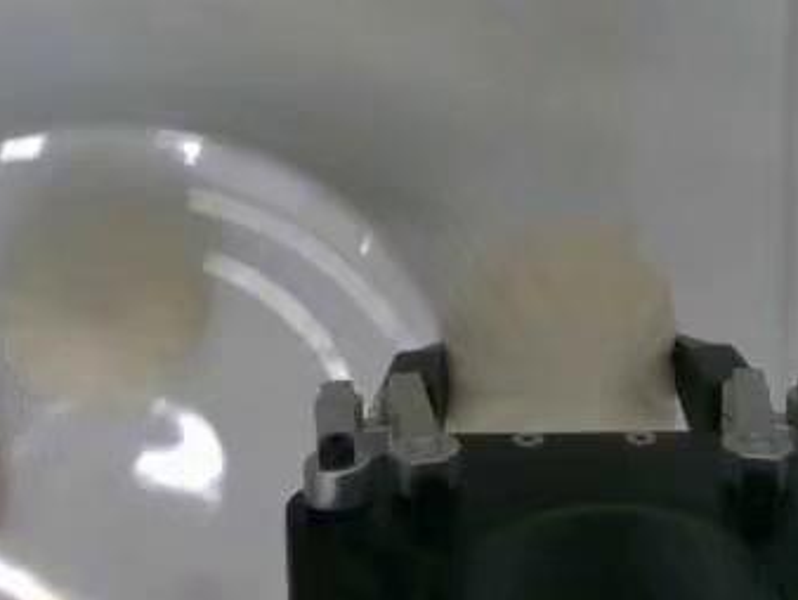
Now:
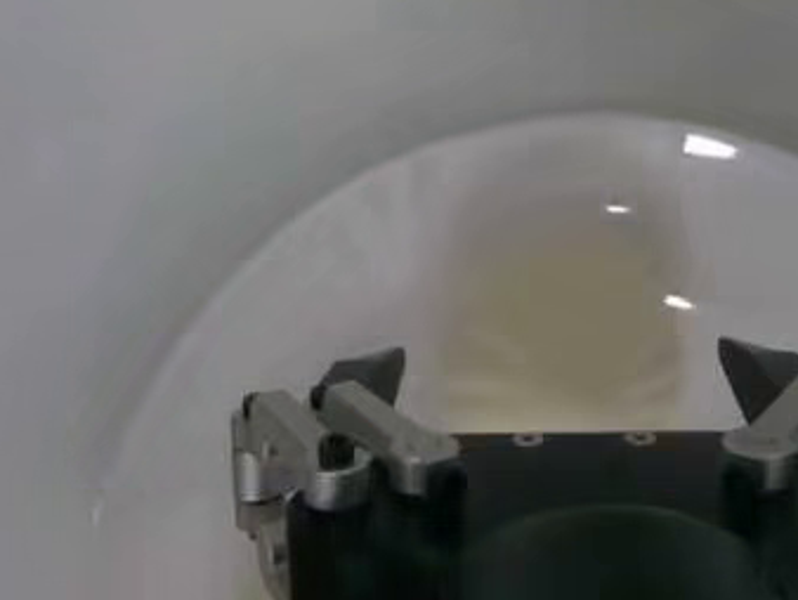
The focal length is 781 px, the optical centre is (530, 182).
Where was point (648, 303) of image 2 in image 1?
[186, 269]
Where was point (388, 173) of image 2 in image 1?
out of view
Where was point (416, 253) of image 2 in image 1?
[1, 210]
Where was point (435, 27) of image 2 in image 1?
[58, 47]
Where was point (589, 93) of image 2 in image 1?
[175, 114]
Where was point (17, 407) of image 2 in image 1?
out of view
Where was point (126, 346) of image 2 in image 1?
out of view
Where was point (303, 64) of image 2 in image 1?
out of view
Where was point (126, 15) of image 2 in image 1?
out of view
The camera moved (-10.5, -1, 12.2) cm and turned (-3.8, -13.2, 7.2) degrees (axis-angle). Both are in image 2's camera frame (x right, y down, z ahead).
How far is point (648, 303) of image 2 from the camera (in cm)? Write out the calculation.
In image 1: (186, 269)
Lens distortion: small
With the camera's turn undone = (186, 269) rotated by (3.8, 13.2, -7.2) degrees = (394, 241)
Parallax in x = 394 - 648 = -254 px
Pixels from centre = 394 - 530 = -136 px
Depth = (focal length * move right - pixels from centre * move ahead) / parallax = (781 * (-10.5) - (-136) * 12.2) / (-254) = (-8200.5 - (-1659.2)) / (-254) = -6541.3 / (-254) = 25.8 cm
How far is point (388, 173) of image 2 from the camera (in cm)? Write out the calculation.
In image 1: out of view, so can't triangulate
Depth by eye ~ 23.9 cm
